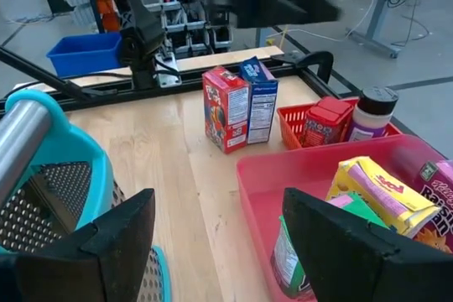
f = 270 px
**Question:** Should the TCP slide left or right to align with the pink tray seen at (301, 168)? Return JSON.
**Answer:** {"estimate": "right"}

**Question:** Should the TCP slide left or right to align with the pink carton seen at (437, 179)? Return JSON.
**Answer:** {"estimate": "right"}

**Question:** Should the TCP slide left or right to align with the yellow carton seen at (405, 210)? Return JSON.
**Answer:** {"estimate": "right"}

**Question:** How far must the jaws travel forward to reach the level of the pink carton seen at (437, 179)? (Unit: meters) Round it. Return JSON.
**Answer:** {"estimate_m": 0.13}

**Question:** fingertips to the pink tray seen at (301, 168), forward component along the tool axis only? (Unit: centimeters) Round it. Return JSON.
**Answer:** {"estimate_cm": 25}

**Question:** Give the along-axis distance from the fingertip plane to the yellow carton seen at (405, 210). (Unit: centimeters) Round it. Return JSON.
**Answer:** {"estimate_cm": 9}

